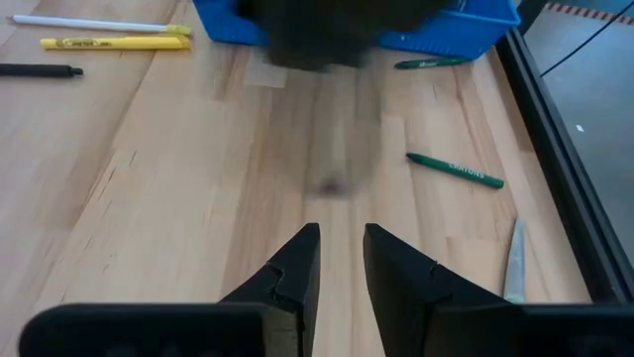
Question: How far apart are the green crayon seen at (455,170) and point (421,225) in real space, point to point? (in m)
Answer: 0.066

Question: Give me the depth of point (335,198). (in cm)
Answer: 26.1

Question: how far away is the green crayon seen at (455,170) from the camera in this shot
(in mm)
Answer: 286

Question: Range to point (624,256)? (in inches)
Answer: 9.7

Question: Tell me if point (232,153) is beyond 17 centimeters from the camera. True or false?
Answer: True

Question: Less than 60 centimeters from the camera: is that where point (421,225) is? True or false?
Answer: True

